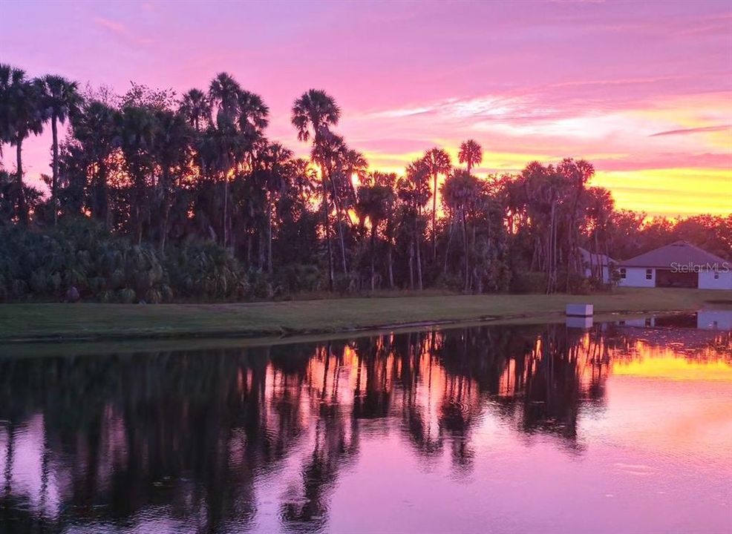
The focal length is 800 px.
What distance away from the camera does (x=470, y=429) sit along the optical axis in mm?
13578

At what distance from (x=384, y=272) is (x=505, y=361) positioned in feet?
134

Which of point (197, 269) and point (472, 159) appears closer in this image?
point (197, 269)

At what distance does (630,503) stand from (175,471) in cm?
568

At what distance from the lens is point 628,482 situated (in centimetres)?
1033

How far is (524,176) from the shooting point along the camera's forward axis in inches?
2997

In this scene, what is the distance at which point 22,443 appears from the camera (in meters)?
12.0

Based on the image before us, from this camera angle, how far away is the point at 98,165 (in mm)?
54844

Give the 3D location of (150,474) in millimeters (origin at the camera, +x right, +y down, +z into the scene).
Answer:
(-2763, 2659, 10289)

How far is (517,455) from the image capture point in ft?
38.4

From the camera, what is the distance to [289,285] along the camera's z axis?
4850cm

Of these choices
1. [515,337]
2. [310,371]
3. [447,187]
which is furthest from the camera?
[447,187]

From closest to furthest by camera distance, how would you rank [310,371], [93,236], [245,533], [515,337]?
[245,533], [310,371], [515,337], [93,236]

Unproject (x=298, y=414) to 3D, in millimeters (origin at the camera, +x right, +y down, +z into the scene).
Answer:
(-1228, 2708, 14680)

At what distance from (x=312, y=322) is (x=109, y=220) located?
23012mm

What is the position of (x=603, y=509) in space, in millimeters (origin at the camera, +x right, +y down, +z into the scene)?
(2714, 2773, 9188)

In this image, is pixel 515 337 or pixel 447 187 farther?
pixel 447 187

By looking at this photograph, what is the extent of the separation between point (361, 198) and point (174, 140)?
14942mm

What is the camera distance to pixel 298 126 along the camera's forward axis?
5450cm

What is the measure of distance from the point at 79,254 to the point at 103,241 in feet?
7.44

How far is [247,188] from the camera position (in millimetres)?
56562

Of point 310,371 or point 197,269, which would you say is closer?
point 310,371

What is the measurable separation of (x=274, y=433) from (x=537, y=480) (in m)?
4.54
